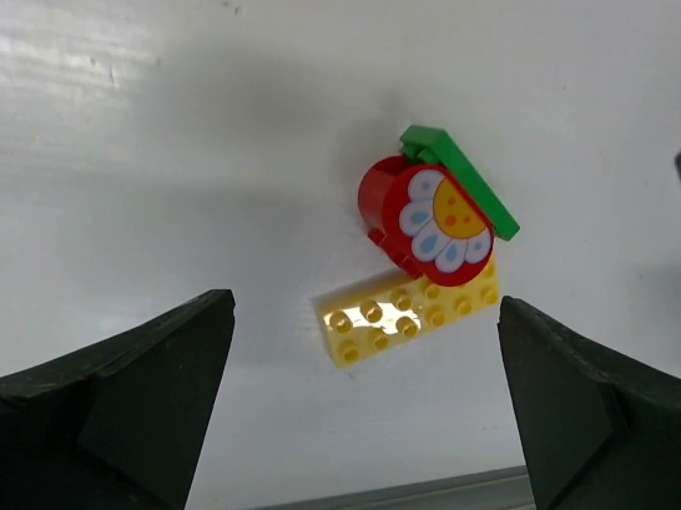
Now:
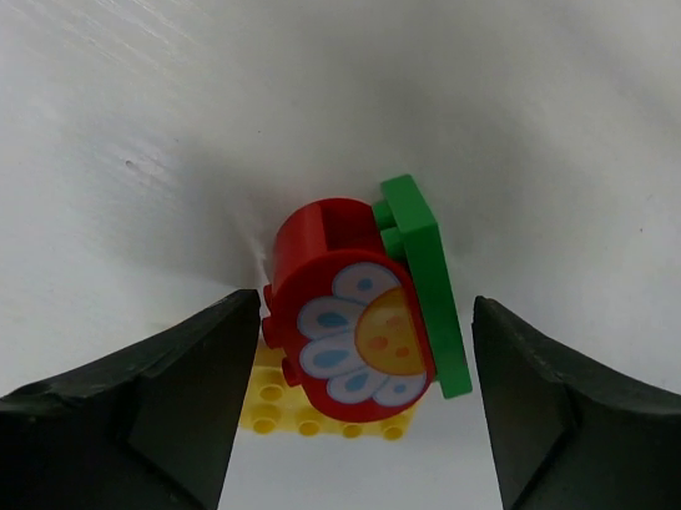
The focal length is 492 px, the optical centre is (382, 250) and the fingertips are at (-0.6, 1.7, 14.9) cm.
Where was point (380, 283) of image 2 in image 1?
[433, 181]
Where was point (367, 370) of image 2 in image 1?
[453, 242]
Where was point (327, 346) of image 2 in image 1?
[423, 235]
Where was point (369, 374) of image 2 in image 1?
[456, 244]
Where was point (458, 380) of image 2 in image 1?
[508, 225]
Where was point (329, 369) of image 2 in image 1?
[432, 251]
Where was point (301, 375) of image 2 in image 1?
[418, 264]
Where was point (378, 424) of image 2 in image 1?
[477, 284]
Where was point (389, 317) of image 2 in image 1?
[448, 199]
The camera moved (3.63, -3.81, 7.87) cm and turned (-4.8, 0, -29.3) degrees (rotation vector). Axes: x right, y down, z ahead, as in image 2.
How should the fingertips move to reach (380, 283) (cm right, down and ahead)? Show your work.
Same point in image 1: (433, 181)
Lens distortion: small
Corrected for the turn = (433, 181) rotated by (4.8, 0, 29.3) degrees = (472, 175)
Disparity in y = 175 - 283 = -108 px
Pixels from centre = 175 - 250 = -75 px
Depth = (focal length · move down - pixels from centre · move ahead) / disparity = (492 · (-3.81) - (-75) · 7.87) / (-108) = (-1874.52 - (-590.25)) / (-108) = -1284.27 / (-108) = 11.9 cm
Right of the camera = (x - centre x) · depth / focal length = (380 - 382) · 11.9 / 492 = 0.0 cm
Down from the camera = (y - centre y) · depth / focal length = (283 - 250) · 11.9 / 492 = 0.8 cm
From the fingertips = (right, down, depth) - fingertips = (0.0, 0.8, 11.9) - (-0.6, 1.7, 14.9) = (0.6, -0.9, -3.0) cm
Would closing now pinch that exact spot? no
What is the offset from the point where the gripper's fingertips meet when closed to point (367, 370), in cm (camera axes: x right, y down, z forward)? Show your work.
Same point in image 1: (453, 242)
Lens distortion: small
Corrected for the turn = (453, 242) rotated by (4.8, 0, 29.3) degrees = (458, 238)
Disparity in y = 238 - 370 = -132 px
Pixels from centre = 238 - 250 = -12 px
Depth = (focal length · move down - pixels from centre · move ahead) / disparity = (492 · (-3.81) - (-12) · 7.87) / (-132) = (-1874.52 - (-94.44)) / (-132) = -1780.08 / (-132) = 13.5 cm
Right of the camera = (x - centre x) · depth / focal length = (367 - 382) · 13.5 / 492 = -0.4 cm
Down from the camera = (y - centre y) · depth / focal length = (370 - 250) · 13.5 / 492 = 3.3 cm
From the fingertips = (right, down, depth) - fingertips = (-0.4, 3.3, 13.5) - (-0.6, 1.7, 14.9) = (0.2, 1.6, -1.4) cm
Would closing now pinch that exact spot? yes
